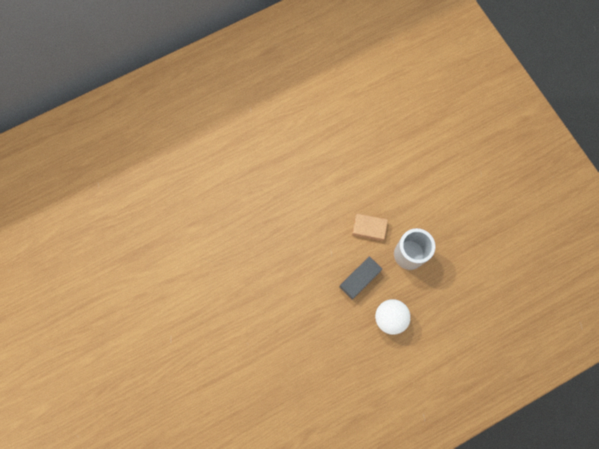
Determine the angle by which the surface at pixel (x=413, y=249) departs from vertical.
90°
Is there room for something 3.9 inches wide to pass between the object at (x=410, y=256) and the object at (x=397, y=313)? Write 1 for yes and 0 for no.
0
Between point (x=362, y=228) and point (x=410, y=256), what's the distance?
3.8 inches
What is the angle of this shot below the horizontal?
76°
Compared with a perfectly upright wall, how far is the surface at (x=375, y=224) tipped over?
90°
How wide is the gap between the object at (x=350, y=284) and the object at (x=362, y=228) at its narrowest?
1.4 inches
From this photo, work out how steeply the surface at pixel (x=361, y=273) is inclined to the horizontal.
0°
